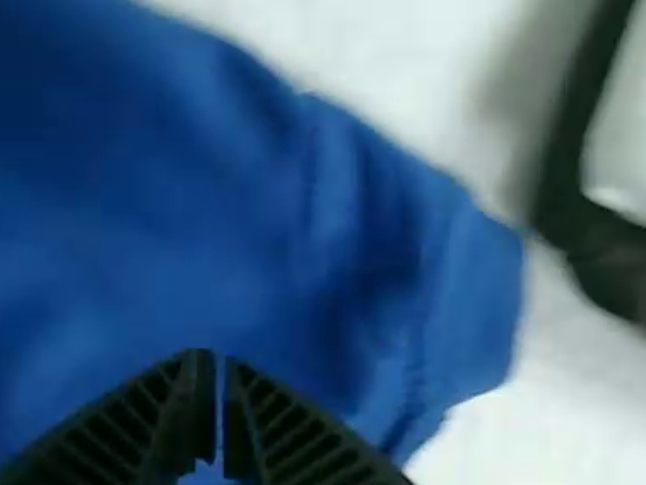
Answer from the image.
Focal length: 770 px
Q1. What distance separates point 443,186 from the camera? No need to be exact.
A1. 20 centimeters

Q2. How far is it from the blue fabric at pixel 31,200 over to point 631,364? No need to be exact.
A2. 16 centimeters

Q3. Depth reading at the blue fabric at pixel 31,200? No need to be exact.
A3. 18 centimeters

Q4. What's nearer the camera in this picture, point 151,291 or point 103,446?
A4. point 103,446

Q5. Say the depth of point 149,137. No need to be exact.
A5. 18 centimeters

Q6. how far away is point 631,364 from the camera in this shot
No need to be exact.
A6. 22 centimeters

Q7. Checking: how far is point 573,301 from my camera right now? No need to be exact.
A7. 21 centimeters

